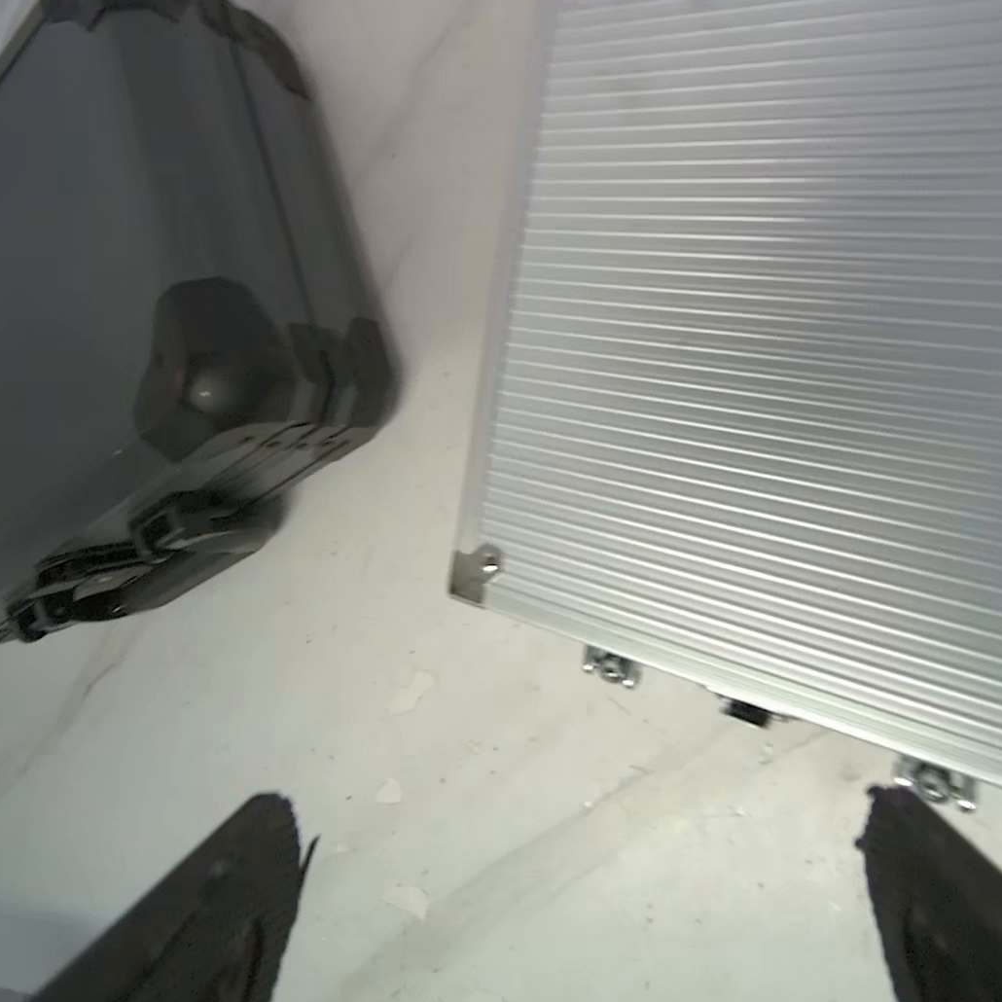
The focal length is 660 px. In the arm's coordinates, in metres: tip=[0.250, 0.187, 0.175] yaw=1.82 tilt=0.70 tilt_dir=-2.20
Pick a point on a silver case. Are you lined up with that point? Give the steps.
Silver case: at (917, 339)
Where the gripper would land, going straight down: (748, 671)
Error right in the image ≈ 0.044 m
Error up in the image ≈ 0.084 m
Image right, in the arm's axes = (cos(yaw), sin(yaw)) = (cos(1.82), sin(1.82)) = (-0.247, 0.969)
Image up, in the arm's axes = (-sin(yaw), cos(yaw)) = (-0.969, -0.247)
Move = error right × image right + error up × image up = 0.044 × (-0.247, 0.969) + 0.084 × (-0.969, -0.247) = (-0.092, 0.022) m
New position = tip + move = (0.250, 0.187) + (-0.092, 0.022) = (0.158, 0.209) m
Length of the move = √((-0.092)² + 0.022²) = 0.095 m
Lined up (within 0.02 m)? 0.095 ≥ 0.02, so no
